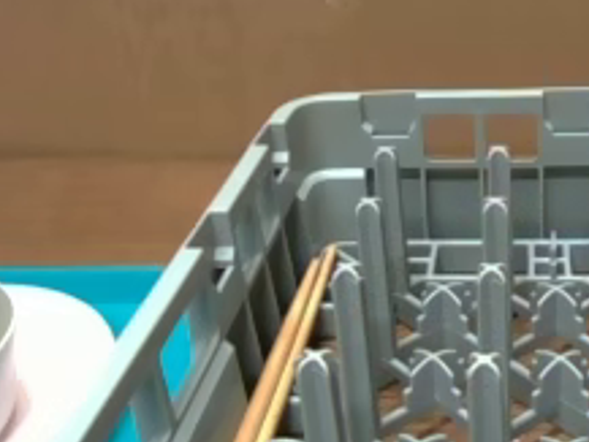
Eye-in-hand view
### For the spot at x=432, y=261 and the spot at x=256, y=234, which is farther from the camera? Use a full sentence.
Seen from the camera, of the spot at x=432, y=261 and the spot at x=256, y=234 the further one is the spot at x=432, y=261.

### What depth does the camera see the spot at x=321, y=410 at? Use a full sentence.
The depth of the spot at x=321, y=410 is 29.8cm.

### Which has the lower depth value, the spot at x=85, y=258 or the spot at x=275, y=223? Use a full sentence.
When the spot at x=85, y=258 and the spot at x=275, y=223 are compared by distance to the camera, the closer is the spot at x=275, y=223.

